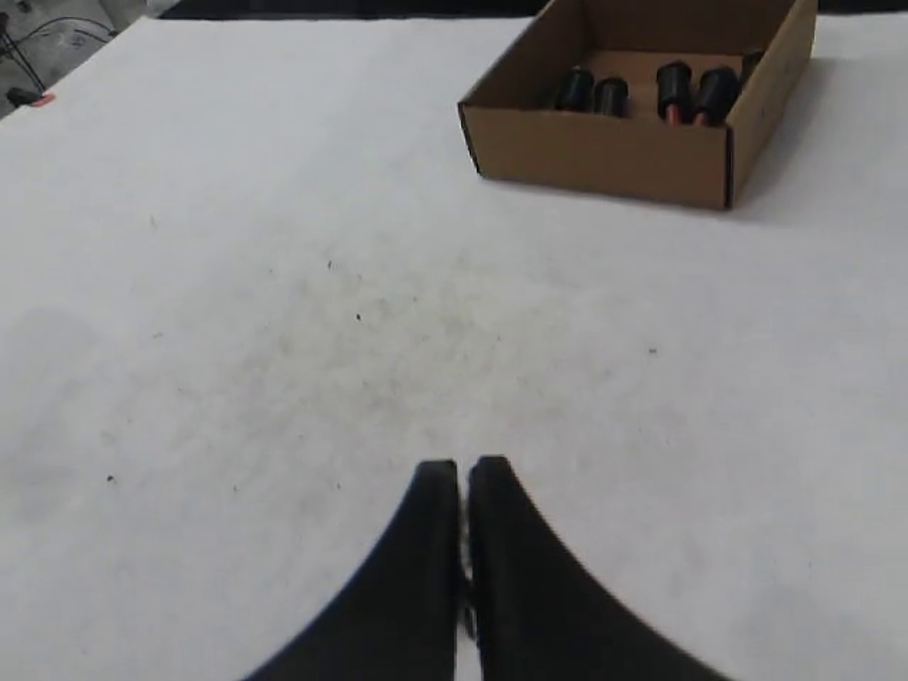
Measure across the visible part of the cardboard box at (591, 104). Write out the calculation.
Actual span: about 17.9 cm
Endpoints: (458, 104), (785, 104)
Span in pixels = 785 - 458 = 327 px
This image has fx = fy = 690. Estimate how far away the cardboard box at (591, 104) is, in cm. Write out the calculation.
Distance from the camera = focal length * actual span / span in pixels = 690 * 17.9 / 327 = 37.8 cm
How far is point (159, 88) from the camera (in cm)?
63.1
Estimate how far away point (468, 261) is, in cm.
37.3
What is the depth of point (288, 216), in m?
0.443
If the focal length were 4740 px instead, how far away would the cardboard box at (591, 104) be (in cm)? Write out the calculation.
Distance from the camera = focal length * actual span / span in pixels = 4740 * 17.9 / 327 = 259.5 cm
